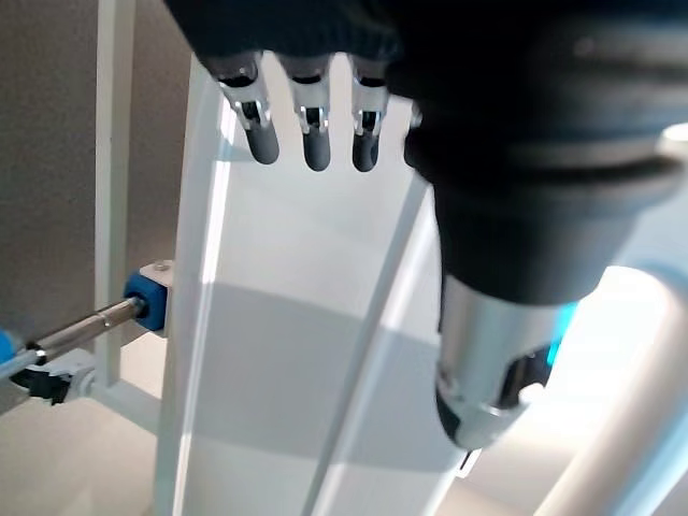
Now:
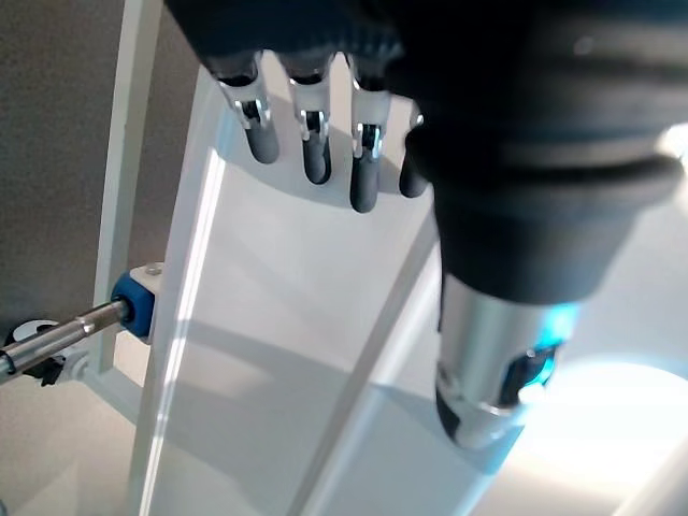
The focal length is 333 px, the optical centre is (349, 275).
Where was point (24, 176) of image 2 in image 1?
[12, 199]
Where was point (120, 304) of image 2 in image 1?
[134, 300]
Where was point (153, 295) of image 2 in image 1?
[165, 288]
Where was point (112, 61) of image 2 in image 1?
[87, 79]
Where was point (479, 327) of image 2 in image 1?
on the gripper
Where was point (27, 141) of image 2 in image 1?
[12, 163]
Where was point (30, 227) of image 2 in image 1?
[23, 249]
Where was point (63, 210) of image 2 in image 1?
[54, 229]
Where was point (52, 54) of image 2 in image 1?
[29, 76]
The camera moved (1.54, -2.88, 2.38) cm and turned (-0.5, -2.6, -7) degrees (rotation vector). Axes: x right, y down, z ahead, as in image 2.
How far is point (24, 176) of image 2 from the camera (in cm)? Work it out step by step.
In image 1: (12, 199)
Lens distortion: small
Corrected for the turn = (12, 199) rotated by (0.5, 2.6, 7) degrees = (52, 161)
Shift in x = 52 - 24 = 28 px
Pixels from centre = 52 - 349 = -297 px
Depth = (focal length * move right - pixels from centre * move ahead) / shift = (333 * 1.54 - (-297) * 2.38) / 28 = (512.82 - (-706.86)) / 28 = 1219.68 / 28 = 43.6 cm
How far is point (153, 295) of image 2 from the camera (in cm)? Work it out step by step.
In image 1: (165, 288)
Lens distortion: small
Corrected for the turn = (165, 288) rotated by (0.5, 2.6, 7) degrees = (184, 264)
Shift in x = 184 - 153 = 31 px
Pixels from centre = 184 - 349 = -165 px
Depth = (focal length * move right - pixels from centre * move ahead) / shift = (333 * 1.54 - (-165) * 2.38) / 31 = (512.82 - (-392.7)) / 31 = 905.52 / 31 = 29.2 cm
